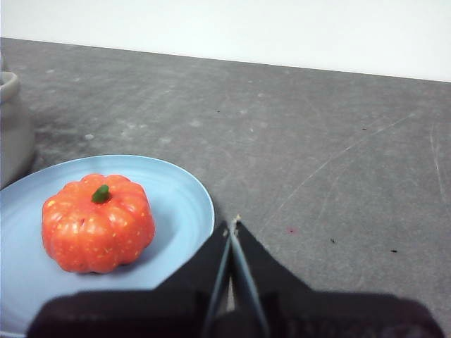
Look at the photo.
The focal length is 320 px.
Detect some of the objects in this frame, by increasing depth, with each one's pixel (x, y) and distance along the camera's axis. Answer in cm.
- orange pumpkin: [96, 222]; 21.8 cm
- gray pot: [17, 140]; 29.6 cm
- light blue plate: [183, 213]; 30.4 cm

